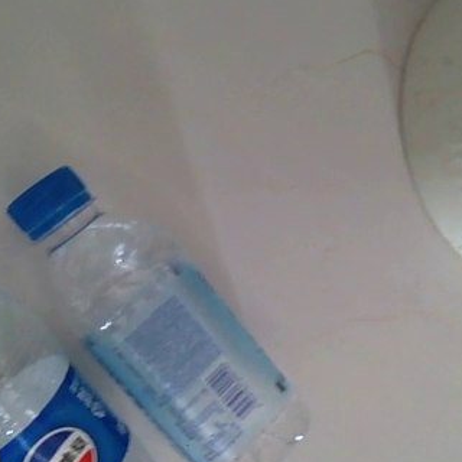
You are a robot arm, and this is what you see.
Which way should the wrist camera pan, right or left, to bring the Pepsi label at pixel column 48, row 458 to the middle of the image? left
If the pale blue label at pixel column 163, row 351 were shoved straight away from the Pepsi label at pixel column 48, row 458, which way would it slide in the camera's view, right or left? right
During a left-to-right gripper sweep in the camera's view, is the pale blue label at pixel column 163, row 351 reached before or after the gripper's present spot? before
